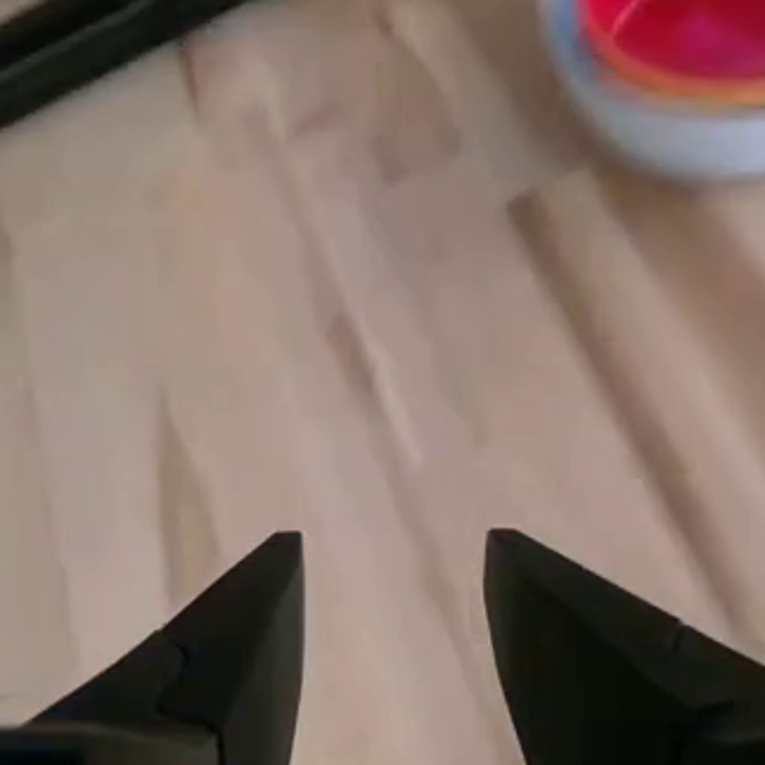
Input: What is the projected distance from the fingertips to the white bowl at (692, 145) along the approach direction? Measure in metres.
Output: 0.257 metres along the approach axis.
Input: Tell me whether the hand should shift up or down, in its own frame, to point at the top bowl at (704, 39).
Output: Go up.
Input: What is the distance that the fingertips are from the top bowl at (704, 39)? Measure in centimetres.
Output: 33.5 centimetres from the fingertips.
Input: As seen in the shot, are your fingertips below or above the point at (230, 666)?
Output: In the shot, the fingertips are above the point at (230, 666).
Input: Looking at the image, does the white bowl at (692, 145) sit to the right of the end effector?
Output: yes
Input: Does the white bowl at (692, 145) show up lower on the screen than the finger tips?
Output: No.
